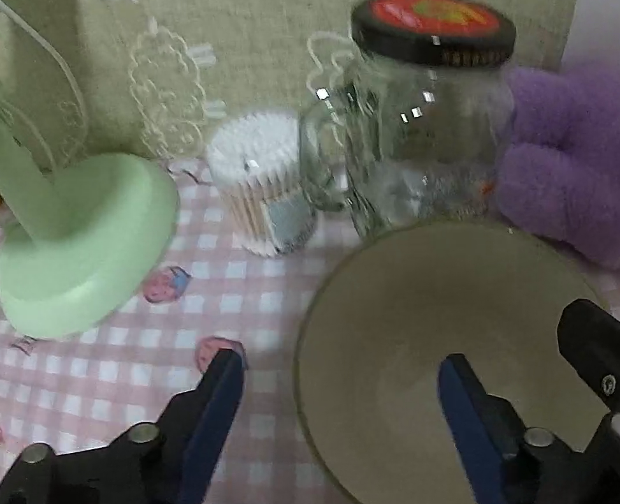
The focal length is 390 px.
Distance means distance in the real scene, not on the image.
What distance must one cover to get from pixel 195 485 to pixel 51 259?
23.0cm

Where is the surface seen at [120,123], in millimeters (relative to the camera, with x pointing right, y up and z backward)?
(-163, 109, -295)

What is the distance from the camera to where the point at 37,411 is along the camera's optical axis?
188 millimetres

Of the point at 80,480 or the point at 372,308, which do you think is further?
the point at 372,308

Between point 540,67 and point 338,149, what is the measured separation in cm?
16.5

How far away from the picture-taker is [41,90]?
0.868 ft

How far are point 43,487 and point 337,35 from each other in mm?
263

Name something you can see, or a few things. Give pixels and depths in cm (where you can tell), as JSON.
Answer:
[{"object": "checked tabletop", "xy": [79, 385], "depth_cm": 19.9}, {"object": "bowl", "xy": [417, 372], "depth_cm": 15.8}, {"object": "glass jar", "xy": [424, 129]}]

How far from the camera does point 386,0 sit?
0.146 metres

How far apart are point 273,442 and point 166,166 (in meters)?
0.233

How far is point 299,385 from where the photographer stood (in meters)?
0.121

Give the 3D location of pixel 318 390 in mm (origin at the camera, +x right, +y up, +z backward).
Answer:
(3, -46, -125)

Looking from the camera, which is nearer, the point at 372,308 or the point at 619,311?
the point at 372,308

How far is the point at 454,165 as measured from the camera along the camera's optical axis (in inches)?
6.72

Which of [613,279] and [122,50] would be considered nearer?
[613,279]

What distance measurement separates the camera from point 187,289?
23.4 centimetres

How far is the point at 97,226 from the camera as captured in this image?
0.811 feet

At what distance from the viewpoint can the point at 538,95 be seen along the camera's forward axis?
19.6 cm
